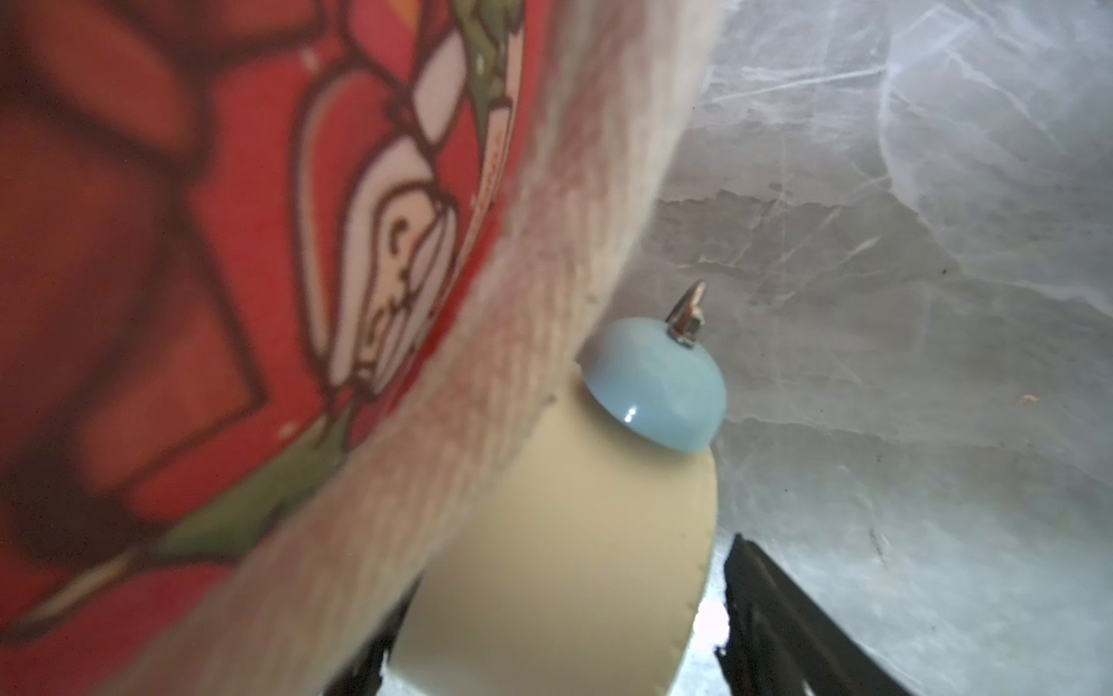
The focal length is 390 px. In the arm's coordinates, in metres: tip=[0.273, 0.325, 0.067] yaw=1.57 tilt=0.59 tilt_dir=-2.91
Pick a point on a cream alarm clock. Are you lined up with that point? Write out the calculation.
Cream alarm clock: at (572, 542)
Going straight down, the gripper lands at: (556, 569)
Error right in the image ≈ 0.006 m
Error up in the image ≈ 0.014 m
Image right, in the arm's axes = (cos(yaw), sin(yaw)) = (cos(1.57), sin(1.57)) = (0.001, 1.000)
Image up, in the arm's axes = (-sin(yaw), cos(yaw)) = (-1.000, 0.001)
Move = error right × image right + error up × image up = 0.006 × (0.001, 1.000) + 0.014 × (-1.000, 0.001) = (-0.014, 0.006) m
Goal = tip + move = (0.273, 0.325) + (-0.014, 0.006) = (0.259, 0.331) m
Length of the move = √((-0.014)² + 0.006²) = 0.015 m
Lined up (within 0.02 m)? 0.015 < 0.02, so yes
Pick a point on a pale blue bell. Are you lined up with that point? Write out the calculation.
Pale blue bell: at (656, 391)
Going straight down, the gripper lands at: (556, 569)
Error right in the image ≈ 0.023 m
Error up in the image ≈ 0.040 m
Image right, in the arm's axes = (cos(yaw), sin(yaw)) = (cos(1.57), sin(1.57)) = (0.001, 1.000)
Image up, in the arm's axes = (-sin(yaw), cos(yaw)) = (-1.000, 0.001)
Move = error right × image right + error up × image up = 0.023 × (0.001, 1.000) + 0.040 × (-1.000, 0.001) = (-0.040, 0.023) m
Goal = tip + move = (0.273, 0.325) + (-0.040, 0.023) = (0.233, 0.348) m
Length of the move = √((-0.040)² + 0.023²) = 0.046 m
Lined up (within 0.02 m)? 0.046 ≥ 0.02, so no
